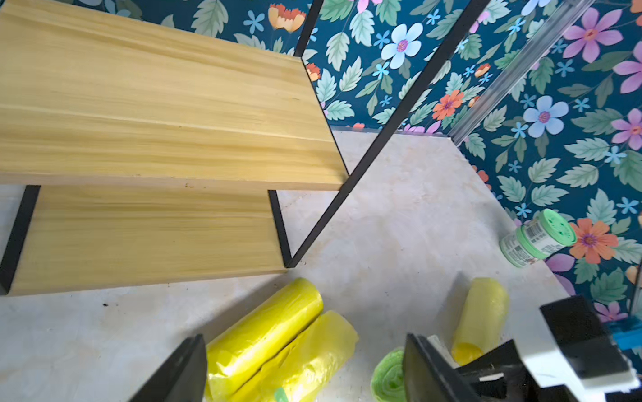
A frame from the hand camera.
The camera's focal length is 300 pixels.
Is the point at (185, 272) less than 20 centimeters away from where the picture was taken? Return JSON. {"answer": false}
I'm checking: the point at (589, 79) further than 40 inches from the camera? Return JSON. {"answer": false}
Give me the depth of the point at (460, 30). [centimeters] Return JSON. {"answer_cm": 18.4}
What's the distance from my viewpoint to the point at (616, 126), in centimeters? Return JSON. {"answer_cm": 62.2}
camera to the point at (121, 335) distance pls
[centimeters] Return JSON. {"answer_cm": 29.8}
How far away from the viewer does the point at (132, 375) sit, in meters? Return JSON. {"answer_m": 0.286}
